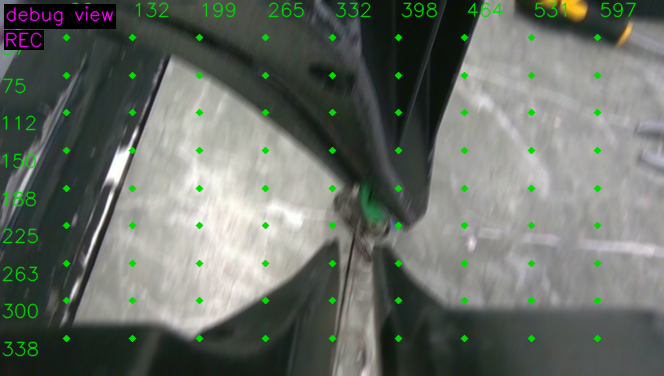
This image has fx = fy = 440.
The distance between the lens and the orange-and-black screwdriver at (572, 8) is 0.350 meters.
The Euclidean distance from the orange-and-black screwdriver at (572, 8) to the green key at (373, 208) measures 0.333 meters.
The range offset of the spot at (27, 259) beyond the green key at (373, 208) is 0.182 meters.
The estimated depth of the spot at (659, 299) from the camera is 0.271 meters.
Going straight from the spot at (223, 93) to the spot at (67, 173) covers 0.127 meters.
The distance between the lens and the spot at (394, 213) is 0.129 meters.
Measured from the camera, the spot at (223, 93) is 0.360 meters away.
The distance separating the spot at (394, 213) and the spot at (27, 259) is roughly 0.289 meters.
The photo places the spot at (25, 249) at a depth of 0.311 meters.
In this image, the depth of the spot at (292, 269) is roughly 0.296 meters.
